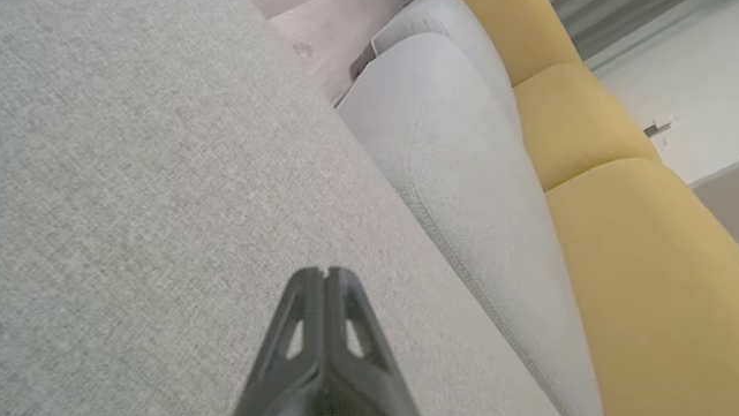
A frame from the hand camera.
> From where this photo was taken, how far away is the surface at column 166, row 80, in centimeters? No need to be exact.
24 cm
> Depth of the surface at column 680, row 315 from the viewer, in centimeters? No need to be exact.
103 cm
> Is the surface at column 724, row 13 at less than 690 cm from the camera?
yes
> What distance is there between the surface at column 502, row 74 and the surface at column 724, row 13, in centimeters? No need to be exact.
146 cm
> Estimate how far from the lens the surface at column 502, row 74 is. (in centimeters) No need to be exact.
224 cm
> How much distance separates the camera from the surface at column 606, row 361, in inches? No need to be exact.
40 in
